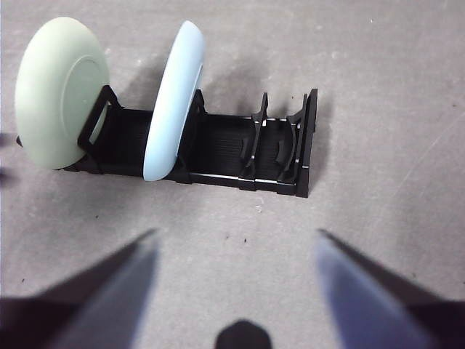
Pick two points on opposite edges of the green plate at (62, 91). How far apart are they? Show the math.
Physical size ≈ 18.0 cm
Edge pixels: (34, 162), (81, 23)
Apparent size = sqrt((81 - 34)^2 + (162 - 23)^2) = 147 px
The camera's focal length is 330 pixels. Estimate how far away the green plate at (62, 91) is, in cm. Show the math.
Depth = focal length * physical size / apparent size = 330 * 18.0 / 147 = 40.4 cm
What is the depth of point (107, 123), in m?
0.512
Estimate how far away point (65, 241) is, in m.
0.455
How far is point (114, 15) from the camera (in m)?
0.695
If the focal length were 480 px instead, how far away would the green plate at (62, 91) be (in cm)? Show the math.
Depth = focal length * physical size / apparent size = 480 * 18.0 / 147 = 58.8 cm
